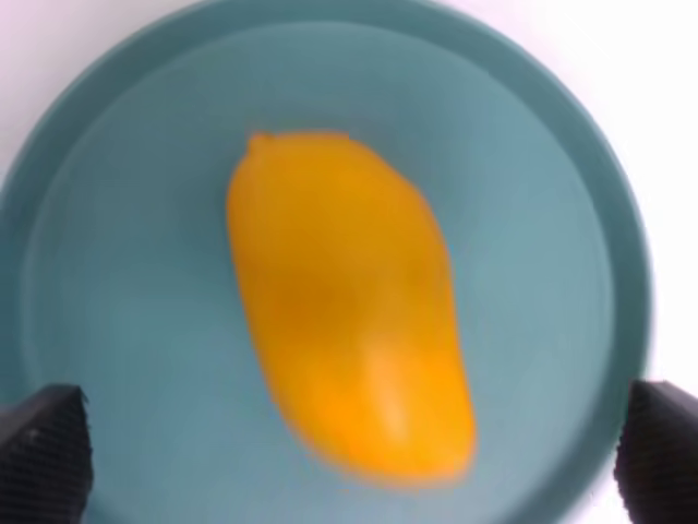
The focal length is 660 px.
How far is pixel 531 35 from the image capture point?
0.824 feet

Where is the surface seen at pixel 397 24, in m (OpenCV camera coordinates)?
(0.017, -0.086, 0.241)

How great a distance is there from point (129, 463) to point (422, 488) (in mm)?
103

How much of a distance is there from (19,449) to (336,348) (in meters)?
0.10

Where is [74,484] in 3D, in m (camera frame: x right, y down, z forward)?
(-0.047, 0.037, 0.113)

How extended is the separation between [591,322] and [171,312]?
0.15 metres

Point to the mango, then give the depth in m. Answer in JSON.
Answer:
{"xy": [347, 302], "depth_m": 0.184}

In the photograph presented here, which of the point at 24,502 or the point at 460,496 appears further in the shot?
the point at 460,496

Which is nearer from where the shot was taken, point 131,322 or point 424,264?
point 424,264

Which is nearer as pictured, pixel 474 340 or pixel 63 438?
pixel 63 438

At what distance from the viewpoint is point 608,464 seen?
242 mm

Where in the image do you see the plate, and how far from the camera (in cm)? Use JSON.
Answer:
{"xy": [545, 218], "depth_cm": 24.6}

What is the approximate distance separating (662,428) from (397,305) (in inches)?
3.41

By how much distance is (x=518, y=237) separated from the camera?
24.5 cm

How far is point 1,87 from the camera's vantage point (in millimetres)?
231

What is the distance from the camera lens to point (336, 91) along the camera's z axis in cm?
23.8

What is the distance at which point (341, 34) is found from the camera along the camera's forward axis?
23.8cm

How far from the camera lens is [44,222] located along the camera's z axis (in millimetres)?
228

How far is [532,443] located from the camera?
0.801ft
